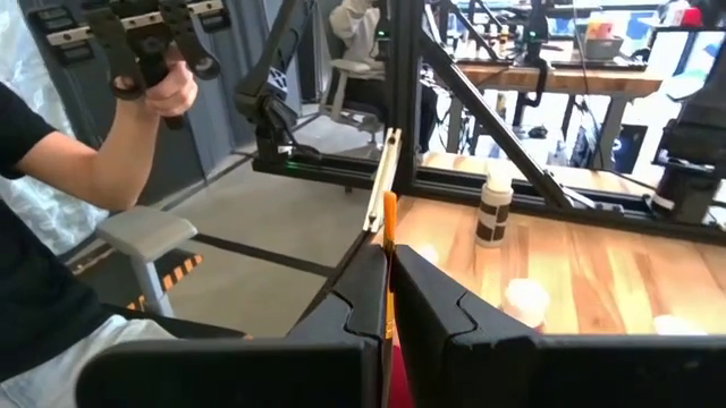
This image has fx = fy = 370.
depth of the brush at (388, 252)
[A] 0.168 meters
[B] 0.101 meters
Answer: [B] 0.101 meters
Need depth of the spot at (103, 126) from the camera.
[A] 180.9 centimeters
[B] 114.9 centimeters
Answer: [A] 180.9 centimeters
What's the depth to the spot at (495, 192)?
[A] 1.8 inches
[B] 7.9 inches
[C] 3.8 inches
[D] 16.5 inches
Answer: [D] 16.5 inches
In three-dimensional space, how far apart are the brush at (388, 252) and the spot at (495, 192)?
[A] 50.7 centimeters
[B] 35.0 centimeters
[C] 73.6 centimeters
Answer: [B] 35.0 centimeters
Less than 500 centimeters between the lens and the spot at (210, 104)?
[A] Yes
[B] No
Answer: [A] Yes
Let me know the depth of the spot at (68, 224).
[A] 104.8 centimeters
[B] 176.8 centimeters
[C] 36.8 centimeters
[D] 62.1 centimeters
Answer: [B] 176.8 centimeters
